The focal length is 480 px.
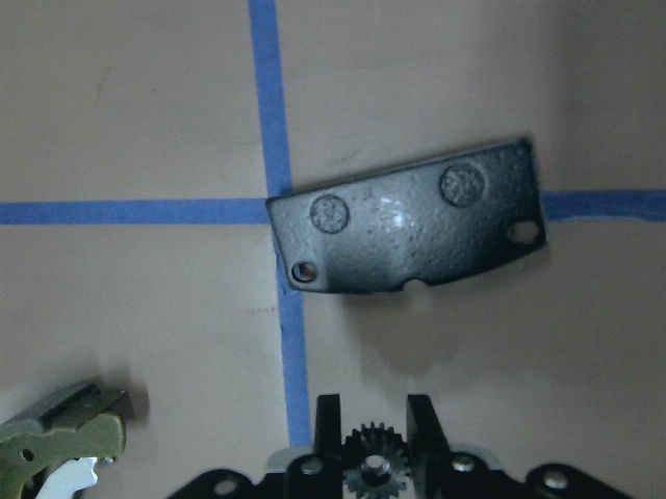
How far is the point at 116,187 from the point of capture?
0.196 metres

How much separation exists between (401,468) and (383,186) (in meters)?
0.088

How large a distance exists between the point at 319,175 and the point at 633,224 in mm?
104

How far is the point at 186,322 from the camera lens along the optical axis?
0.663 feet

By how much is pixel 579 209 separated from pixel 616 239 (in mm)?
15

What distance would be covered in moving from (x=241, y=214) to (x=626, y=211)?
0.132m

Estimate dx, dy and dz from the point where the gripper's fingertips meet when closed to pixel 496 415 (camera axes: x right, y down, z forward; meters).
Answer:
(0.047, 0.003, 0.018)

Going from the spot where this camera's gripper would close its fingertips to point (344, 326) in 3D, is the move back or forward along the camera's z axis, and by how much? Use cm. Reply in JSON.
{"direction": "forward", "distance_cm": 2.5}

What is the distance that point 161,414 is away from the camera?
216 millimetres

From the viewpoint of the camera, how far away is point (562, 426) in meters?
0.173

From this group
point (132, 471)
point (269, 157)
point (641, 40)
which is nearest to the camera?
point (641, 40)

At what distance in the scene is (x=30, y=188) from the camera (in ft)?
0.677

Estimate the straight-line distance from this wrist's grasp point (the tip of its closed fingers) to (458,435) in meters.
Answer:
0.043

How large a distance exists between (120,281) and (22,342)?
68 mm

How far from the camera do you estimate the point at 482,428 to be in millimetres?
181

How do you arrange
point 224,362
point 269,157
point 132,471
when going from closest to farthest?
point 269,157 → point 224,362 → point 132,471

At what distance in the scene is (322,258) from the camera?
0.560 feet

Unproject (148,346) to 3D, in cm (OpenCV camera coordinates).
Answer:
(-8.2, 4.1, 21.0)

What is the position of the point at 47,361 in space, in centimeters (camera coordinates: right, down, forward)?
(-13.5, 5.2, 22.6)

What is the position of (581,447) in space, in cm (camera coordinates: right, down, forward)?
(8.8, 7.1, 17.3)

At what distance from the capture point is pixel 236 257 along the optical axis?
0.622ft

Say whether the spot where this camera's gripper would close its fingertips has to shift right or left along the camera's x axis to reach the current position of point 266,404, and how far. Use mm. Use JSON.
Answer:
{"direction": "left", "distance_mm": 41}

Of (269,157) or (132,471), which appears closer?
(269,157)

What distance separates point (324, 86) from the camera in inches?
6.56

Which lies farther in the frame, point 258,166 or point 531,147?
point 258,166

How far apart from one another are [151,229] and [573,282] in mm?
160

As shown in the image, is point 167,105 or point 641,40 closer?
point 641,40
